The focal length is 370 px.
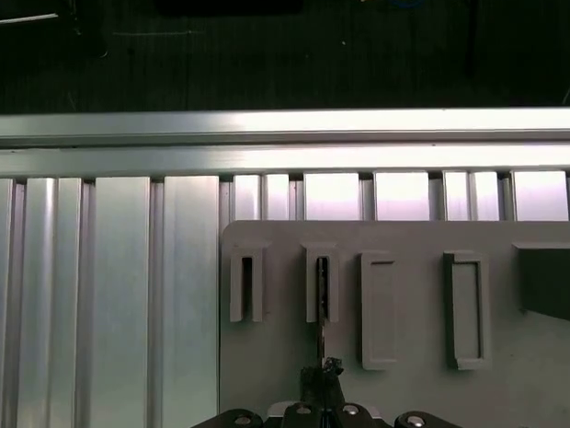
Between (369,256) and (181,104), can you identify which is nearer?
(369,256)

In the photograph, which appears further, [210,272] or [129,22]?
[129,22]

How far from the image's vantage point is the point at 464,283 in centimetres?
18.5

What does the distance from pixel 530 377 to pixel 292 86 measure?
949mm

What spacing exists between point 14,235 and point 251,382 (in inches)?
6.12

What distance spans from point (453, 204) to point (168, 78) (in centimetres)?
100.4

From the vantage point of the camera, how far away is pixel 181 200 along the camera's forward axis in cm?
20.5

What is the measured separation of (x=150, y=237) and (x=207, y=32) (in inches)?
39.72

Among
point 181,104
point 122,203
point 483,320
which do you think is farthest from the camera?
point 181,104

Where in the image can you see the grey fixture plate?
[408, 399]

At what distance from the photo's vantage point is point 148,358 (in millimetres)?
198

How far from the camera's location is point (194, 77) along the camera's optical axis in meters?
1.031

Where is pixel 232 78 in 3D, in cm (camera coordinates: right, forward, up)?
(-14.8, 102.8, 38.0)

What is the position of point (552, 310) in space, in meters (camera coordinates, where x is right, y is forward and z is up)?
(0.128, 0.170, -0.046)

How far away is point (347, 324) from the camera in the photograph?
19.3cm

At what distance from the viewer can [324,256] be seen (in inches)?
6.86

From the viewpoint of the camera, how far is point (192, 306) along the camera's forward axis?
0.653 feet

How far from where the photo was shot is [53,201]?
0.205 meters
